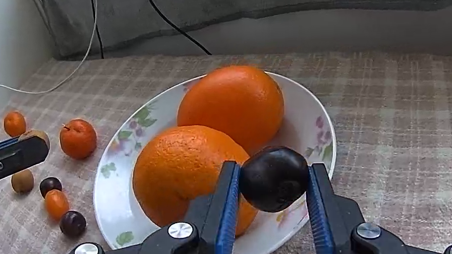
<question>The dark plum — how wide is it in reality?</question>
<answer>Close to 28 millimeters.</answer>
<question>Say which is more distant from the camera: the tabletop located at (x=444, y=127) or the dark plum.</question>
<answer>The tabletop is further.</answer>
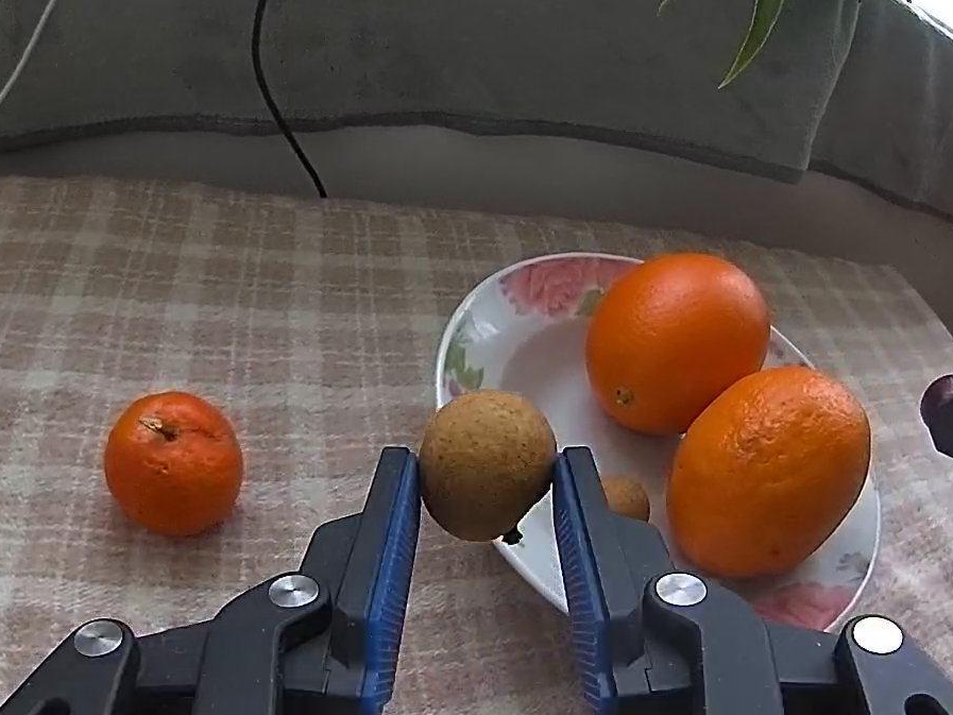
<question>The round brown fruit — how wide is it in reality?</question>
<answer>Close to 24 millimeters.</answer>
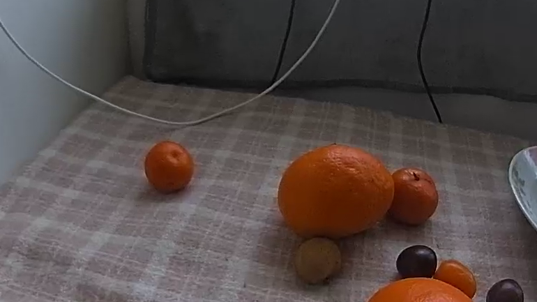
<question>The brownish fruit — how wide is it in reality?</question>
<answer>Close to 29 millimeters.</answer>
